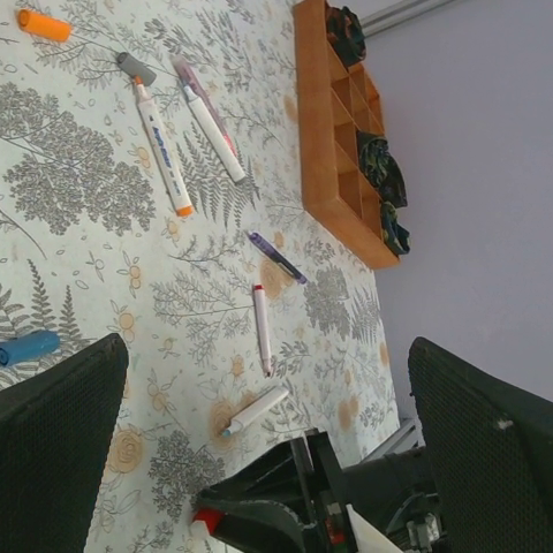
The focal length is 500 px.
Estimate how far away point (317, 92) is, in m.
0.67
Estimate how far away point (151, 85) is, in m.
0.40
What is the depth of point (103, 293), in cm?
31.7
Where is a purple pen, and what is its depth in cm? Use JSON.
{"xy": [255, 236], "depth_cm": 49.6}
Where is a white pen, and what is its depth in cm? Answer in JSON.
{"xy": [146, 104], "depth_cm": 37.8}
